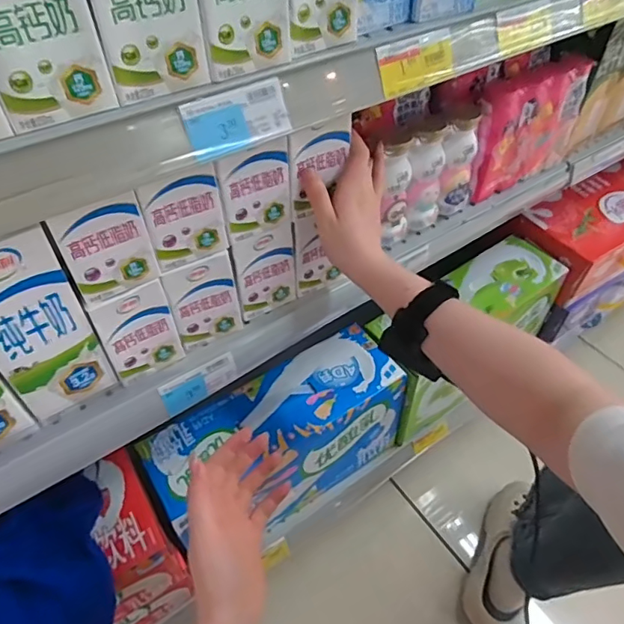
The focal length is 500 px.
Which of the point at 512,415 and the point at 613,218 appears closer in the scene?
the point at 512,415

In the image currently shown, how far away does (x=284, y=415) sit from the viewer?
2.078 feet

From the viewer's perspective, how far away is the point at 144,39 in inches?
12.15

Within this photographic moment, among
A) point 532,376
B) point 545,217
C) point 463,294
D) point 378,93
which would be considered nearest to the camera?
point 532,376

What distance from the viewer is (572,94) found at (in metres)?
0.648

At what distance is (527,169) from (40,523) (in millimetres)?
719

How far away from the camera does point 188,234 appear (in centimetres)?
42.3

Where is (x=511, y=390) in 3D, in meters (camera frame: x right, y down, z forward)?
(0.155, 0.061, 0.392)

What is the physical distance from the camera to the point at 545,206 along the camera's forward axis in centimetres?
89.6

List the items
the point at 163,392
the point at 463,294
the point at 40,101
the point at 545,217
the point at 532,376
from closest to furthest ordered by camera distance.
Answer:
the point at 40,101 < the point at 532,376 < the point at 163,392 < the point at 463,294 < the point at 545,217

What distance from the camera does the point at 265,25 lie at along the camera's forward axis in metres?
0.345

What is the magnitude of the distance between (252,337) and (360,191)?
7.72 inches

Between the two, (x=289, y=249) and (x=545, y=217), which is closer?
(x=289, y=249)

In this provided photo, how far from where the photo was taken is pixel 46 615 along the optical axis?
0.456 meters

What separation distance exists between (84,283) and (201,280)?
101 millimetres

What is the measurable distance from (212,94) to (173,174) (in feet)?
0.221

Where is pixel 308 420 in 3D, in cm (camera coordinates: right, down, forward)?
(-0.4, 13.6, 63.4)

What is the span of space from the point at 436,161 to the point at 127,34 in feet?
1.227

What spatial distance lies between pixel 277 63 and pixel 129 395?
0.330 m

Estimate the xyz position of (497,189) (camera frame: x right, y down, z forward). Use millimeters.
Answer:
(252, -166, 684)

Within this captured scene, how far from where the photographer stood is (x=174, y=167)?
37.8 cm

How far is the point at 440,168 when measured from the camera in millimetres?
583

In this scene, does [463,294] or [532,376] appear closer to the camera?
[532,376]
